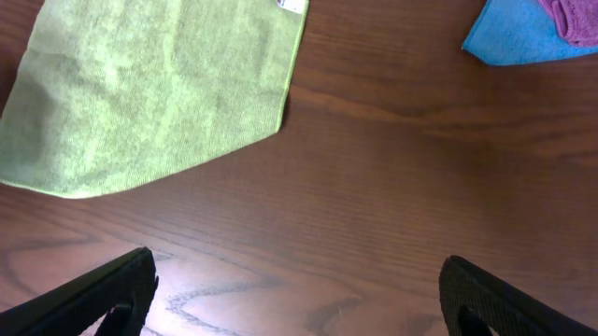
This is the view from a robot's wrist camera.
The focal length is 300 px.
### distance gripper fingertips→the cloth at (150,89)?
Around 30.7 centimeters.

### How far above or below the gripper's pointing line does the purple towel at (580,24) sit in the in-hand camera?
7.5 centimeters up.

### What's the remaining forward stroke to the purple towel?
Around 25.6 centimeters.

### I need to center on the purple towel. Shift left or right?
Right.

